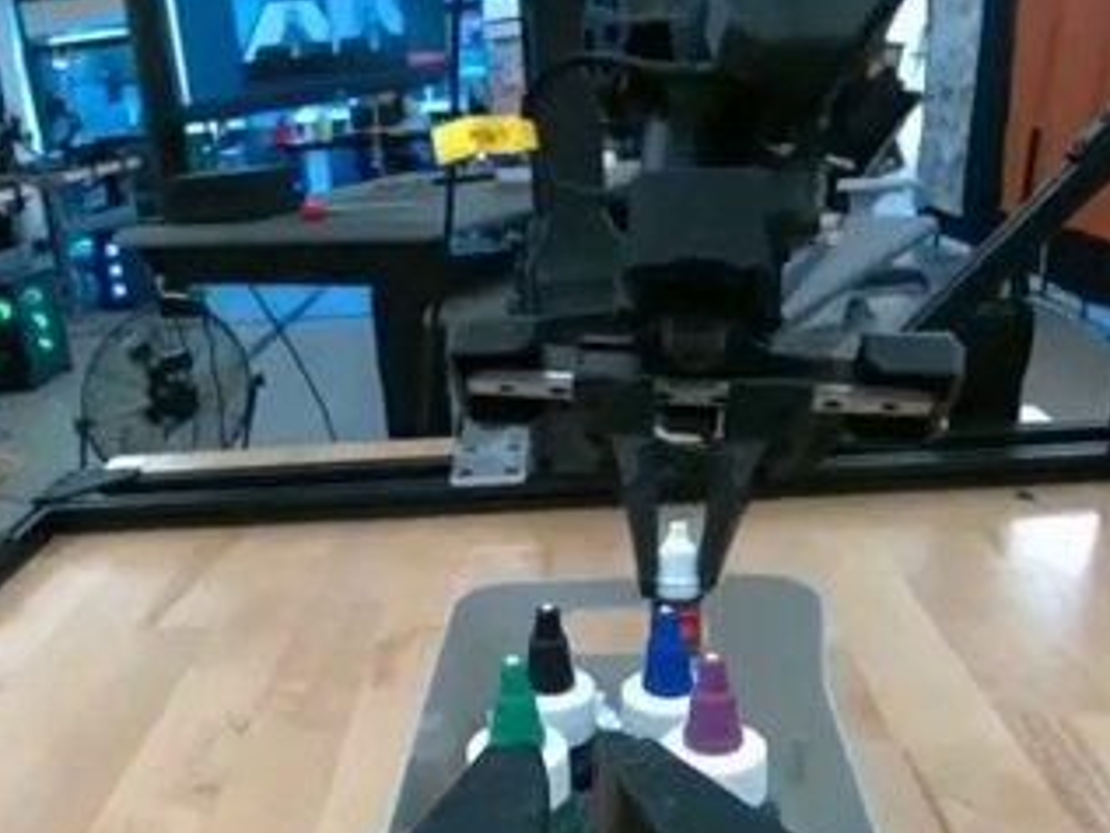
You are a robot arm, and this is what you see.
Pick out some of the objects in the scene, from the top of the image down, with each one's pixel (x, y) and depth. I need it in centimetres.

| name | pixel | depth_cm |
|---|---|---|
| computer monitor | [85, 78] | 491.6 |
| black fan | [176, 376] | 340.9 |
| small white bottle | [677, 579] | 39.5 |

